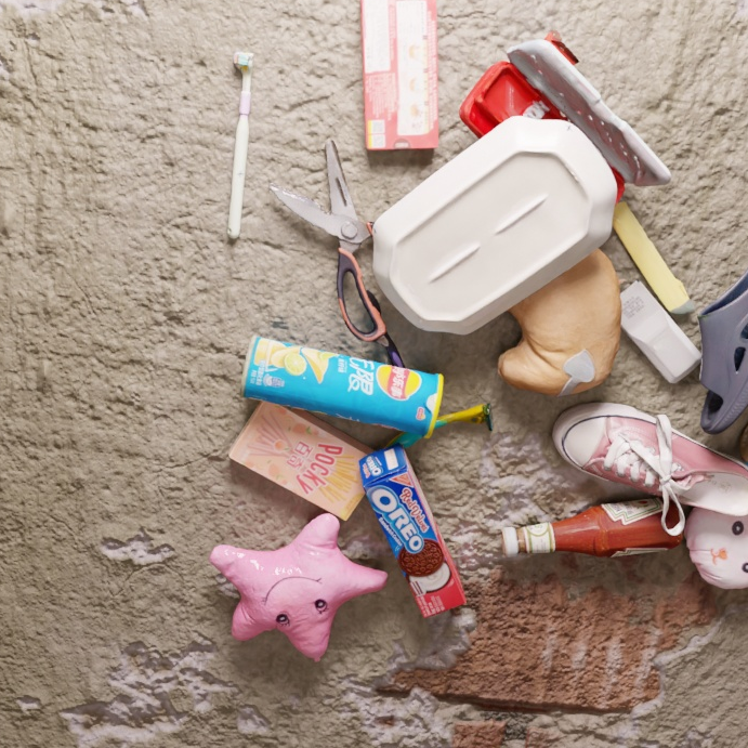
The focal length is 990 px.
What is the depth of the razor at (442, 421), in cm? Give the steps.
Edge pixels: (389, 442), (492, 421)
Real size parallel to the image plane ≈ 11.8 cm
Apparent size = √((492 - 389)² + (442 - 421)²) = 105 px
Depth = focal length × real size / apparent size = 990 × 11.8 / 105 = 111.3 cm
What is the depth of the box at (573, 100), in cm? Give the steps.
Edge pixels: (504, 61), (617, 197)
Real size parallel to the image plane ≈ 17.5 cm
Apparent size = √((617 - 504)² + (197 - 61)²) = 177 px
Depth = focal length × real size / apparent size = 990 × 17.5 / 177 = 97.9 cm
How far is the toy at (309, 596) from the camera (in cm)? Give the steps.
Edge pixels: (232, 622), (388, 575)
Real size parallel to the image plane ≈ 18.9 cm
Apparent size = √((388 - 232)² + (622 - 575)²) = 163 px
Depth = focal length × real size / apparent size = 990 × 18.9 / 163 = 114.8 cm
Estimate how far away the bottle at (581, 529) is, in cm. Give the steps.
Edge pixels: (505, 554), (682, 534)
Real size parallel to the image plane ≈ 20.8 cm
Apparent size = √((682 - 505)² + (554 - 534)²) = 178 px
Depth = focal length × real size / apparent size = 990 × 20.8 / 178 = 115.7 cm
